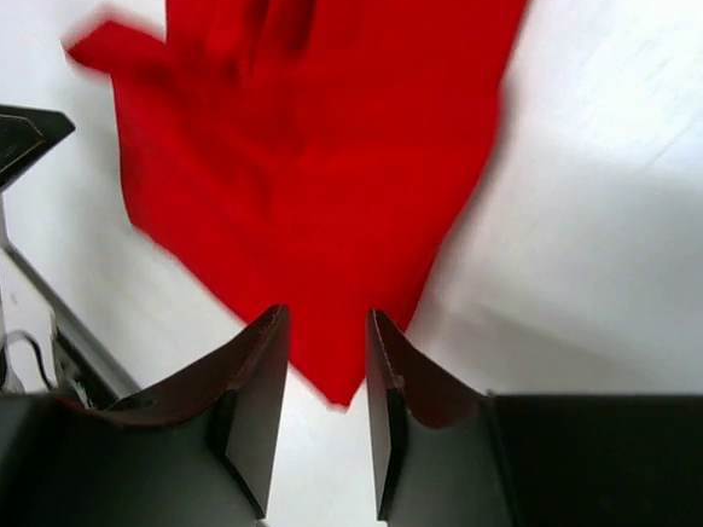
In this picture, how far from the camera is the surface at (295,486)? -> Around 12.7 in.
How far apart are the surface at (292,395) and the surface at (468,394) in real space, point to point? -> Around 9.1 in.
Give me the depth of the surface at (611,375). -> Around 6.8 in.
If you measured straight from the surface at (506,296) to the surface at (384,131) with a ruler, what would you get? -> Around 3.5 in.
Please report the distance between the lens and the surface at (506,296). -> Around 7.6 in.
